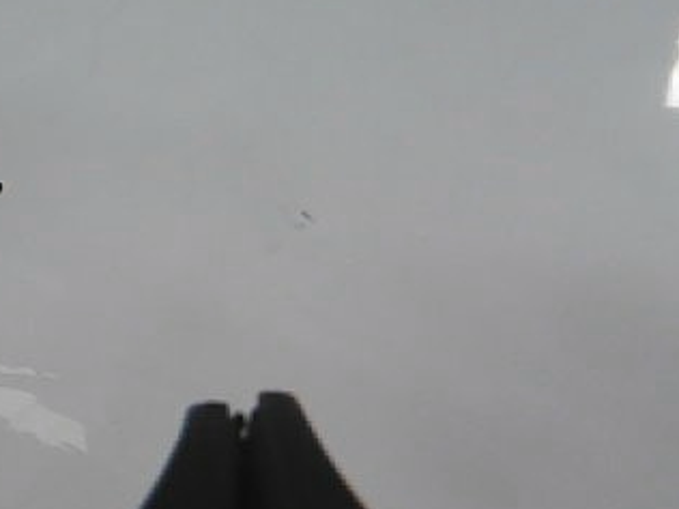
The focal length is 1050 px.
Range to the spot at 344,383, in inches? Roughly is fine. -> 10 inches
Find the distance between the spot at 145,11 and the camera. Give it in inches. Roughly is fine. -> 12 inches
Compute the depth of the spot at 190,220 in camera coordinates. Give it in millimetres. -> 281 millimetres
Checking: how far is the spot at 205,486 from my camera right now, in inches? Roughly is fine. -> 4 inches
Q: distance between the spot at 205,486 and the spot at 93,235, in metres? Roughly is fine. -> 0.21 metres
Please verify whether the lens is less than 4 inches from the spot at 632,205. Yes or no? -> no
